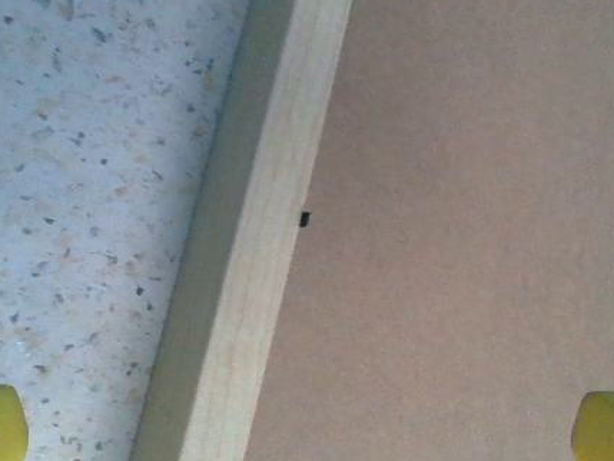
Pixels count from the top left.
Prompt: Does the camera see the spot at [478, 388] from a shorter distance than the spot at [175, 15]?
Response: no

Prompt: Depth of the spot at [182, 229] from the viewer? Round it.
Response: approximately 0.15 m

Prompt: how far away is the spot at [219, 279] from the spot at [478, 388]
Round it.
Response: approximately 0.14 m

